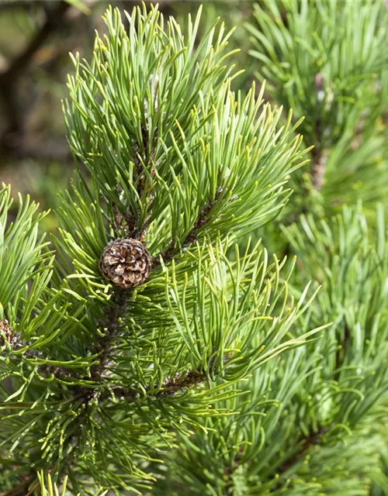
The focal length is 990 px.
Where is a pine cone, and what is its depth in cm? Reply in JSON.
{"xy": [126, 263], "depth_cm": 54.0}
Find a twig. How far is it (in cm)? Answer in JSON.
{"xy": [192, 233], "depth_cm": 56.5}
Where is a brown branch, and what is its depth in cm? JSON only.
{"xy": [165, 389], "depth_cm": 56.0}
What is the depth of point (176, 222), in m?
0.554
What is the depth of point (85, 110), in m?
0.577
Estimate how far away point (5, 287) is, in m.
0.543
